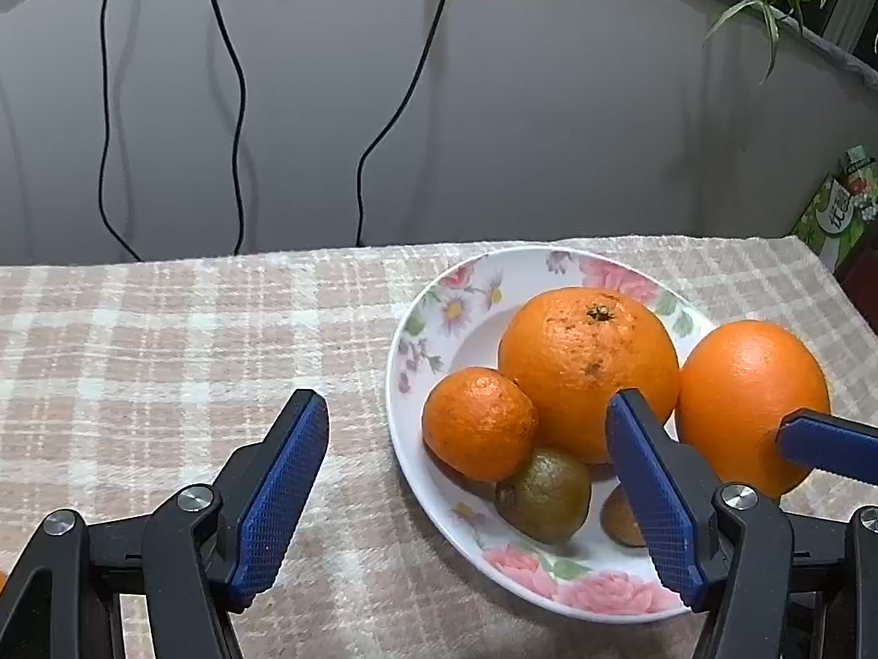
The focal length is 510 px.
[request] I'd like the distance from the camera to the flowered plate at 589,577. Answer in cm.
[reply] Estimated at 14.0 cm.
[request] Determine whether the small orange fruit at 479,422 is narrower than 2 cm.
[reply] No
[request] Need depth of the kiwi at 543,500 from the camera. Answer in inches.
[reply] Close to 5.9 in.
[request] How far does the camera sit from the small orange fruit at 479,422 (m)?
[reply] About 0.144 m from the camera.
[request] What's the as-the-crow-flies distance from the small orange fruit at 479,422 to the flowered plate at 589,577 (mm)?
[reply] Around 67 mm, point to point.
